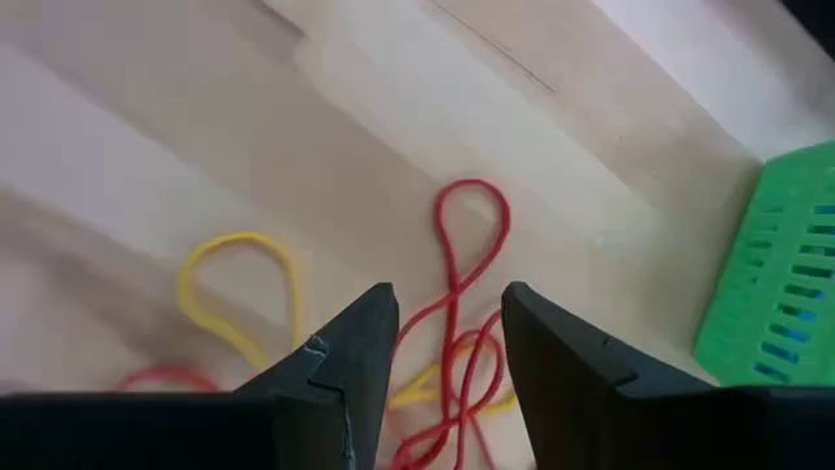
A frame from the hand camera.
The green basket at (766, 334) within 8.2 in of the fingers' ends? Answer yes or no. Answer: Yes
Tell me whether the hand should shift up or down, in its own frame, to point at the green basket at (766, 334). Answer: Down
